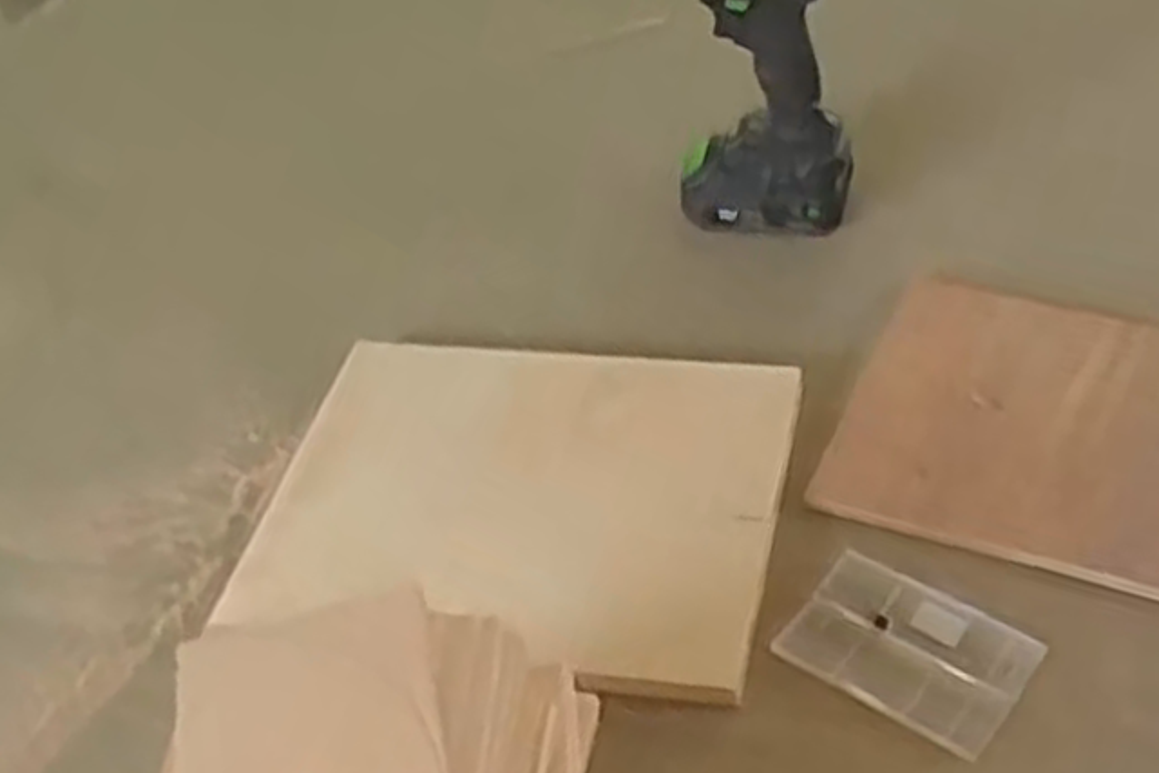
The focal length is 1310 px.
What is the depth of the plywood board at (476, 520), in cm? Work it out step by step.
Endpoints: (285, 468), (771, 554)
Real span: about 30.3 cm
Span in the image = sqrt((771 - 285)^2 + (554 - 468)^2) = 494 px
Depth = focal length * real span / span in the image = 1310 * 30.3 / 494 = 80.4 cm
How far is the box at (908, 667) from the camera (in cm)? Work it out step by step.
Endpoints: (809, 596), (1013, 710)
Real span: about 12.8 cm
Span in the image = sqrt((1013 - 809)^2 + (710 - 596)^2) = 234 px
Depth = focal length * real span / span in the image = 1310 * 12.8 / 234 = 71.7 cm
